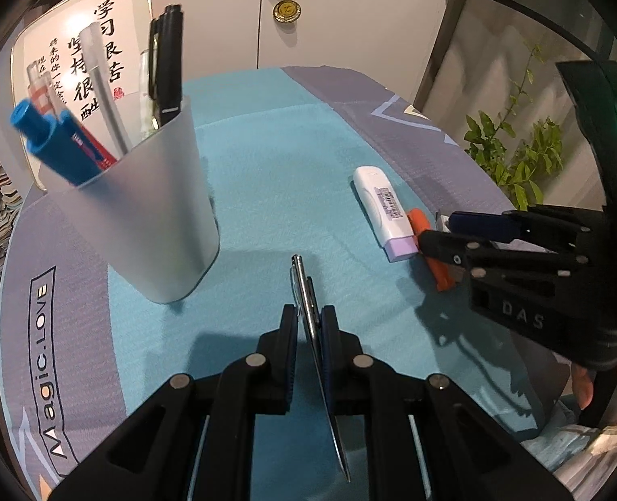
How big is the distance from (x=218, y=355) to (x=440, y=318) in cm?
13.4

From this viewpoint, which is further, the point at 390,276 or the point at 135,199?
the point at 390,276

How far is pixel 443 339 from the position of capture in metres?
0.131

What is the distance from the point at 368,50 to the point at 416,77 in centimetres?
21.7

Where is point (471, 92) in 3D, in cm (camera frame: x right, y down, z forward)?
(51.9, -50.4, 54.0)

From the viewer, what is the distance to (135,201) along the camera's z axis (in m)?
0.068

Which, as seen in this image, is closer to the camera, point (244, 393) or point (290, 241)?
point (244, 393)

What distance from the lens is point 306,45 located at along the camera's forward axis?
0.452 metres

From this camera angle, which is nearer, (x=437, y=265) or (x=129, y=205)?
(x=129, y=205)

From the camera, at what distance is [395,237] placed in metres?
0.154

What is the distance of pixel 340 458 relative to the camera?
0.088m

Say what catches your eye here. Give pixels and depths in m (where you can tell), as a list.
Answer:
- frosted pen cup (148, 221): 0.078 m
- slim silver pen (305, 293): 0.130 m
- black pen (166, 68): 0.065 m
- blue marker (47, 136)

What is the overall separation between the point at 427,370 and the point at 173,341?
0.471 ft

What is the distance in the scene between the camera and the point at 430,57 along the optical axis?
21.52 inches

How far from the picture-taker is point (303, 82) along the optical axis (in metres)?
0.312

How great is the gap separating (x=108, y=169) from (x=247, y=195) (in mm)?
126

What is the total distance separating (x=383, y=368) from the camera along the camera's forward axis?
7.4 centimetres

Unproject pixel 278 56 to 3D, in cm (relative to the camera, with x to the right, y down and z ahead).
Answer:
(-7.5, -46.8, 45.9)
